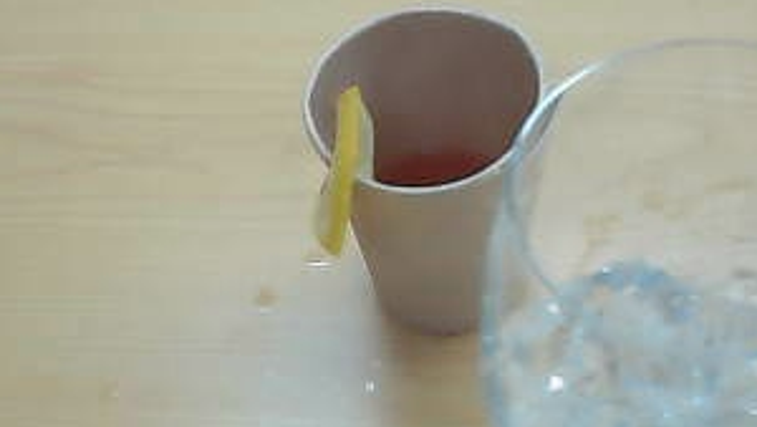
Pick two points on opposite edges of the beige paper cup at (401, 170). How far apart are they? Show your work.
Physical size: about 9.0 cm
Edge pixels: (372, 279), (445, 11)
Size in pixels = sqrt((445 - 372)^2 + (279 - 11)^2) = 278 px
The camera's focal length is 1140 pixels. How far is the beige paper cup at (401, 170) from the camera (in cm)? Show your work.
Depth = focal length * physical size / size in pixels = 1140 * 9.0 / 278 = 36.9 cm
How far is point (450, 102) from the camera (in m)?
0.386
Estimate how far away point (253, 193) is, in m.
0.452
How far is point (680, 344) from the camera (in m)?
0.196
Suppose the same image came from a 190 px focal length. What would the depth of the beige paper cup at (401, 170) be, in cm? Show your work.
Depth = focal length * physical size / size in pixels = 190 * 9.0 / 278 = 6.2 cm
